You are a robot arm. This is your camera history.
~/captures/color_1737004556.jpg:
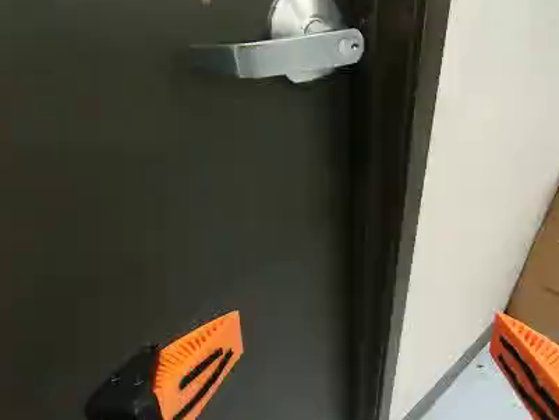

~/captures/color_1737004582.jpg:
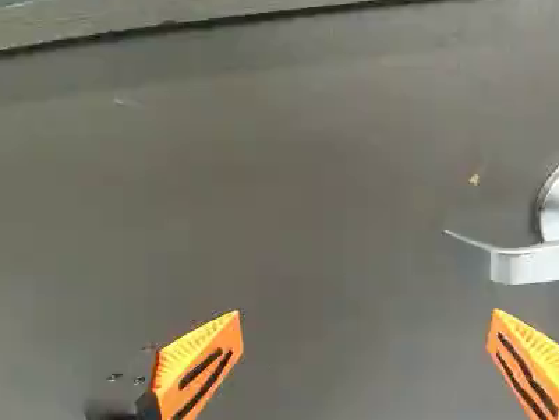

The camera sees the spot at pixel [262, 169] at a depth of 23.1 centimetres.
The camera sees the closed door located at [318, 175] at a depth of 22.7 centimetres.
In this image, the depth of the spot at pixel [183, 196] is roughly 24.5 centimetres.
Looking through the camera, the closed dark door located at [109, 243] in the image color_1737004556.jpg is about 33.2 centimetres away.
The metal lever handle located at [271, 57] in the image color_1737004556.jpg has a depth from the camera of 26.9 centimetres.
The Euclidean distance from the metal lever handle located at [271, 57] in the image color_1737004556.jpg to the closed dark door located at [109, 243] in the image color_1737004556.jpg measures 21.0 centimetres.
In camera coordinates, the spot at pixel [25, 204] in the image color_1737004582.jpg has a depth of 26.9 centimetres.
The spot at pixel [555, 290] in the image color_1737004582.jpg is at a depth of 22.8 centimetres.
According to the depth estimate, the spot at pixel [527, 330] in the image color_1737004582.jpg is 13.1 centimetres from the camera.
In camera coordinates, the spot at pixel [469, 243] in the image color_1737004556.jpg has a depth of 57.7 centimetres.
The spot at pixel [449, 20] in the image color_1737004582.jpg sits 18.7 centimetres from the camera.
